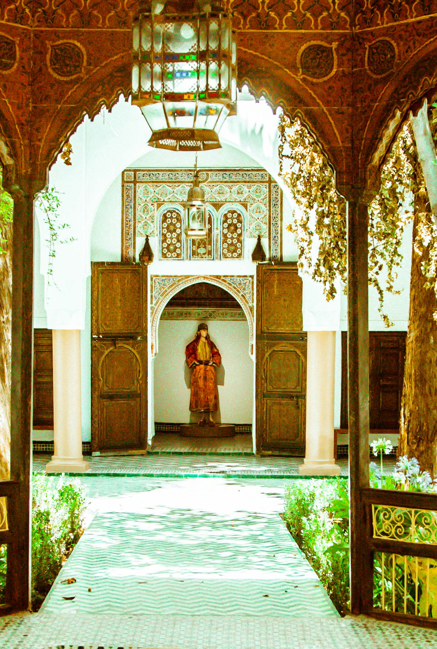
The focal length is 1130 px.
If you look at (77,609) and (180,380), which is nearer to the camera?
(77,609)

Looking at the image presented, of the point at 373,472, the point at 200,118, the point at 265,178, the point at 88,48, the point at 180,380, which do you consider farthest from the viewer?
the point at 180,380

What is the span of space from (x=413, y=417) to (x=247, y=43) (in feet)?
11.1

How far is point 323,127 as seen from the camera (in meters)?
6.47

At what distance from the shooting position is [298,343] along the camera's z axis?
16.3 metres

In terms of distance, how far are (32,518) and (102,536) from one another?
66.3 inches

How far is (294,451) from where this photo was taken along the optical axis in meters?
16.6

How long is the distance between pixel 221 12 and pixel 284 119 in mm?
4698

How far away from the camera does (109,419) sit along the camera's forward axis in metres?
16.3

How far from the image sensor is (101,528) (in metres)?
10.2

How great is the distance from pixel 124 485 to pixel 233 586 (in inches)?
249

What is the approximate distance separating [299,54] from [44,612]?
137 inches

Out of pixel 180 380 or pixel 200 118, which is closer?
pixel 200 118

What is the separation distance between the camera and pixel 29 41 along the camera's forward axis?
635cm

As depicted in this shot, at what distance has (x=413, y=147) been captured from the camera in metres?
8.38

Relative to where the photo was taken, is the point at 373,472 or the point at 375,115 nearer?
the point at 375,115

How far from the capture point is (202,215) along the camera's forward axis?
16509 millimetres

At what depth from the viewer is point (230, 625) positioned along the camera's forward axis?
612cm

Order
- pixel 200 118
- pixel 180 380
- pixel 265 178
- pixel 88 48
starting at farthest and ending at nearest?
pixel 180 380
pixel 265 178
pixel 88 48
pixel 200 118

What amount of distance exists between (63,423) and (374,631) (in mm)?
8933

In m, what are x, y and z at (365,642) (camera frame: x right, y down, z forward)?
(0.76, 1.66, 5.84)

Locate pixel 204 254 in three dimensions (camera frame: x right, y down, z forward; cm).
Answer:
(-20, -100, 1658)

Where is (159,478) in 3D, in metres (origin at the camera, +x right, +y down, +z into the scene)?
(-0.76, 1.98, 14.39)
